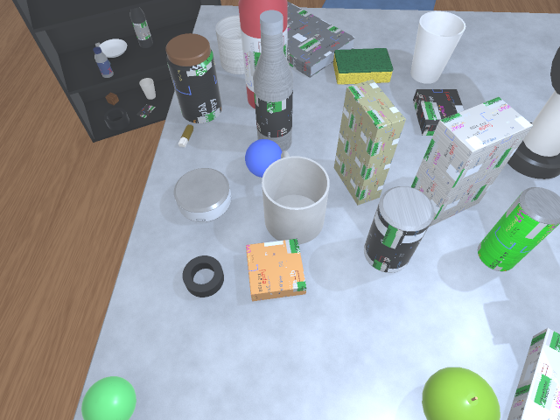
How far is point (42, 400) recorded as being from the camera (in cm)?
126.3

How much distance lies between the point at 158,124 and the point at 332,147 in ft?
4.73

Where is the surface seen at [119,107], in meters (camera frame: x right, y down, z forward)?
(-0.795, -0.509, 1.992)

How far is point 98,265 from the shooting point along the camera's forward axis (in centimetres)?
152.3

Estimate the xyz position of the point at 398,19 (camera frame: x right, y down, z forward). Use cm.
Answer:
(27.1, -43.5, 91.9)

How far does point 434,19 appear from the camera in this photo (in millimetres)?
751

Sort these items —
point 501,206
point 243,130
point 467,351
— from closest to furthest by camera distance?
point 467,351 → point 501,206 → point 243,130

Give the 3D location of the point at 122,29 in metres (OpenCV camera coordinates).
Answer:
(-0.711, -0.818, 1.820)

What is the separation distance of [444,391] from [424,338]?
99mm

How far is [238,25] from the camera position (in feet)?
2.67

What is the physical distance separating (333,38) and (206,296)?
59.7cm

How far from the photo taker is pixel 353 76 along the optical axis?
0.78 metres

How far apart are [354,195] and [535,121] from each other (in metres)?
0.31

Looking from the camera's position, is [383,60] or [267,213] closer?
[267,213]

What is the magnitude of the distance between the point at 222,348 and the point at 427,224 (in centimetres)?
29.6

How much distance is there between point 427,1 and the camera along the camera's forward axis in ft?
5.51

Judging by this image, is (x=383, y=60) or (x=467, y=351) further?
(x=383, y=60)

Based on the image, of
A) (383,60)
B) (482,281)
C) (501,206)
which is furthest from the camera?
(383,60)

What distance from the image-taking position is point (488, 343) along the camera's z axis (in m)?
0.51

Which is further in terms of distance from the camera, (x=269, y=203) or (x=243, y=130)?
(x=243, y=130)

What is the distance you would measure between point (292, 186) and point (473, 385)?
1.151 ft

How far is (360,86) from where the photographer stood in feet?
1.76

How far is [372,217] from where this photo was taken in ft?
2.04
